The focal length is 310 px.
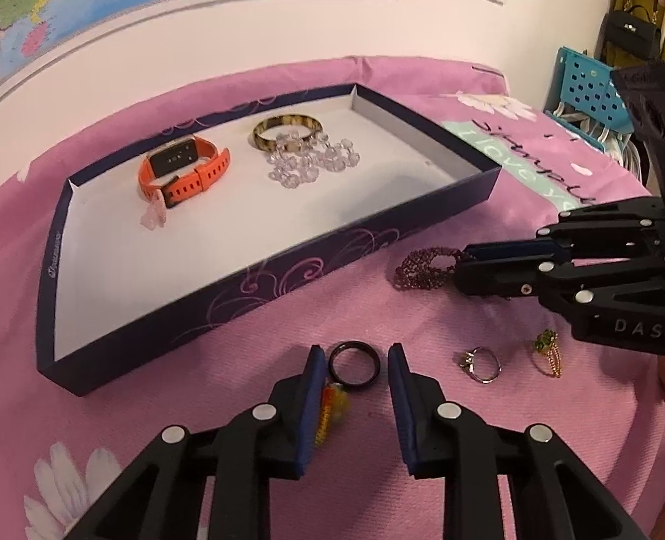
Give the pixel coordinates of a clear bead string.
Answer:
(312, 162)

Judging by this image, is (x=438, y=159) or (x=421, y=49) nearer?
(x=438, y=159)

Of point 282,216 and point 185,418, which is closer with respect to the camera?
point 185,418

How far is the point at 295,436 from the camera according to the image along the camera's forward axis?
0.072m

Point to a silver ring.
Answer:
[482,366]

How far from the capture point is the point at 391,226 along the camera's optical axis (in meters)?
0.158

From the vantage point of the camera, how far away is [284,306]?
14.6cm

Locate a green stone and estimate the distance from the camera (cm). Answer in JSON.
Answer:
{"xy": [549, 354], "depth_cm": 12.2}

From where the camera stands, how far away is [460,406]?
0.073 metres

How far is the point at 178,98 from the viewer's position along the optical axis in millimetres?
257

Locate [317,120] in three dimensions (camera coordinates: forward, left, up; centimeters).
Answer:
(27.3, 1.7, 14.5)

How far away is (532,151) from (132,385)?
0.403 metres

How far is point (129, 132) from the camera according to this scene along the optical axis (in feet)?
0.802

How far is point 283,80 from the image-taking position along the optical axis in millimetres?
302

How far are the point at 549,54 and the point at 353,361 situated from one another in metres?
0.892

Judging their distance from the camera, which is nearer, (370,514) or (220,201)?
(370,514)

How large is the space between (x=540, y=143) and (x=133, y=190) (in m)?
0.431

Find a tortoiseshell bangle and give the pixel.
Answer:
(287, 130)

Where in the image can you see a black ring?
[355,361]

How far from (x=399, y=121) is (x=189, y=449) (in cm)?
27.9

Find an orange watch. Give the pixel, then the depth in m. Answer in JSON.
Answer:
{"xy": [183, 167], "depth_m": 0.222}

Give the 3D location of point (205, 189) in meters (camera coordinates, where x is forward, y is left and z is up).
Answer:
(0.199, 0.091, 0.057)

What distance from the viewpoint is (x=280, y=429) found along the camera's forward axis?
0.075m
